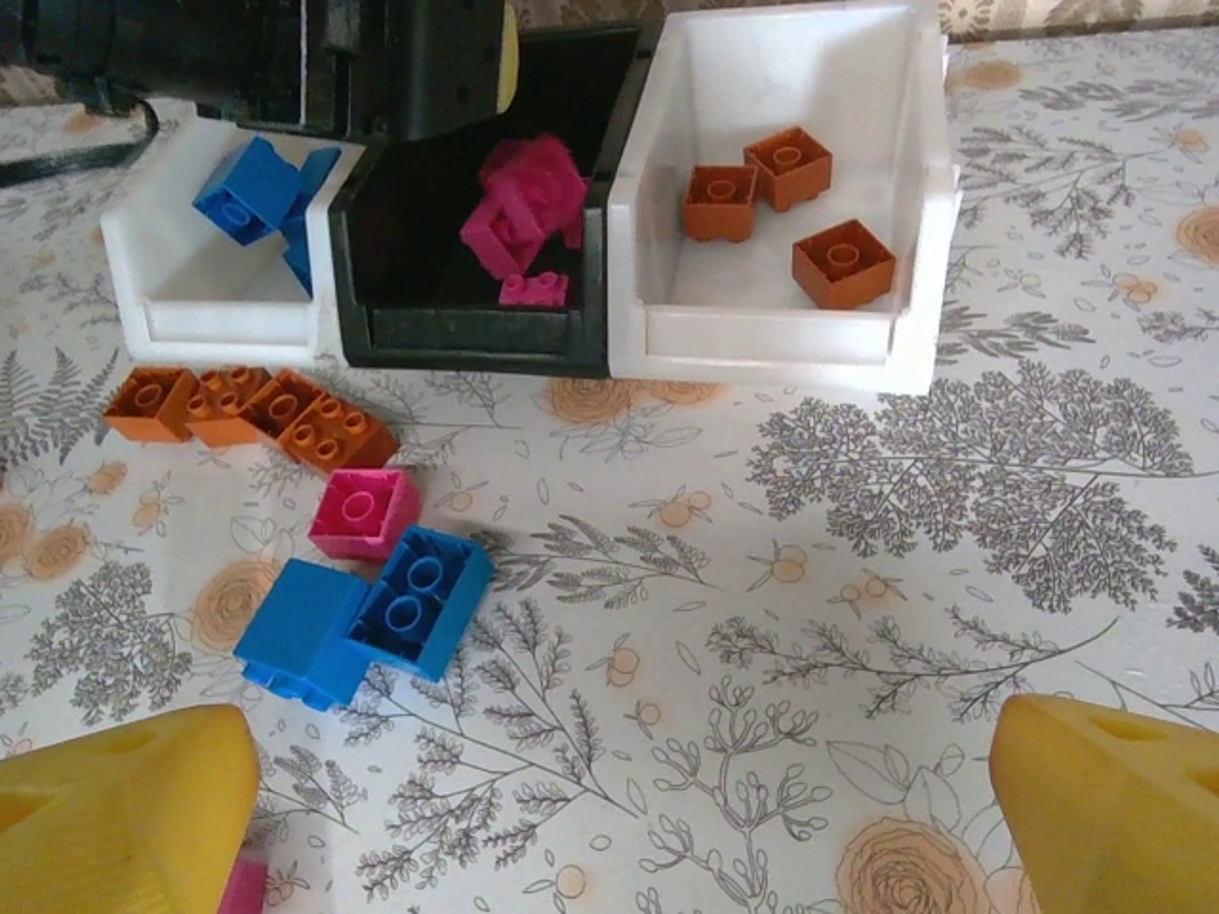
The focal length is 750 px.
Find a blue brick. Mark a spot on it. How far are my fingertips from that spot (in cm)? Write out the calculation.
Where the fingertips would meet: at (624, 739), depth ≈ 9.3 cm
Blue brick: at (412, 619), depth ≈ 26.7 cm
Ahead = object depth - fingertip depth = 26.7 - 9.3 = 17.4 cm
Right of the fingertips ≈ -7.4 cm
Down from the fingertips ≈ 2.3 cm
Straight-line distance = sqrt(ahead^2 + right^2 + down^2) = sqrt(17.4^2 + (-7.4)^2 + 2.3^2) = 19.0 cm
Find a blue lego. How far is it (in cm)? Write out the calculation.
Pixel: (252, 191)
Edges: (221, 229), (281, 158)
Size in pixels = sqrt((281 - 221)^2 + (229 - 158)^2) = 93 px
True size ≈ 4.9 cm
Depth = focal length * true size / size in pixels = 750 * 4.9 / 93 = 39.5 cm
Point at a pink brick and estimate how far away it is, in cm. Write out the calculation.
Pixel: (370, 505)
Edges: (317, 516), (419, 516)
Size in pixels = 419 - 317 = 102 px
True size ≈ 3.9 cm
Depth = focal length * true size / size in pixels = 750 * 3.9 / 102 = 28.7 cm
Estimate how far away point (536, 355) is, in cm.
30.4
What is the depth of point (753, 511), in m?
0.283
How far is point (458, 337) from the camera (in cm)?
31.3
